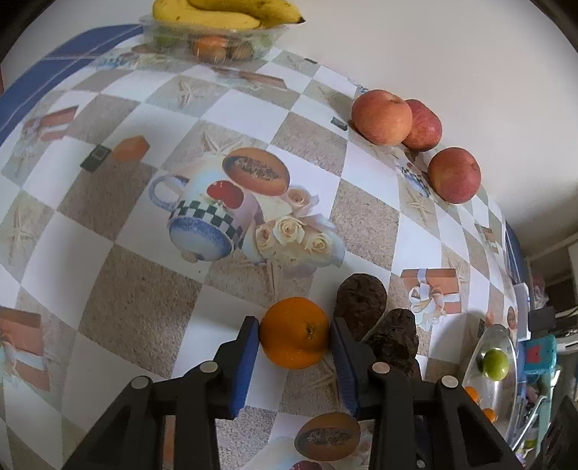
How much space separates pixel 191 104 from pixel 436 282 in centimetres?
28.6

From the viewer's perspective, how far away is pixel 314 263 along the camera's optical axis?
0.160 metres

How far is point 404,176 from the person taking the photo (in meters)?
0.242

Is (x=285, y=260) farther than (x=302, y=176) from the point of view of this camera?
No

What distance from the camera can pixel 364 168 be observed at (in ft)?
0.701

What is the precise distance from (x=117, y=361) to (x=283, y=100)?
0.870ft

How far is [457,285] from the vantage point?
8.07 inches

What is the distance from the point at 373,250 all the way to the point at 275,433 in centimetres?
15.3

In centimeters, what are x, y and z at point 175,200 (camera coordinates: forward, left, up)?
(14.3, 7.5, 2.4)

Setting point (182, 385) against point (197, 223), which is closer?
point (182, 385)

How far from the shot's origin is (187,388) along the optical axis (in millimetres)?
59

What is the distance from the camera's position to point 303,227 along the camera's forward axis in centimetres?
16.7

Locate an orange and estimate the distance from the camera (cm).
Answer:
[294, 333], 10.6 cm

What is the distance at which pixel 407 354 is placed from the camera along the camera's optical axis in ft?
0.387

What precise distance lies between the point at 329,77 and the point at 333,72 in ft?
0.095

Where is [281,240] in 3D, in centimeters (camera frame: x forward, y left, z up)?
(15.8, 0.5, -0.4)

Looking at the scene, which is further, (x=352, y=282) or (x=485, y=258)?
(x=485, y=258)

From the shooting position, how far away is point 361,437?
0.117 metres
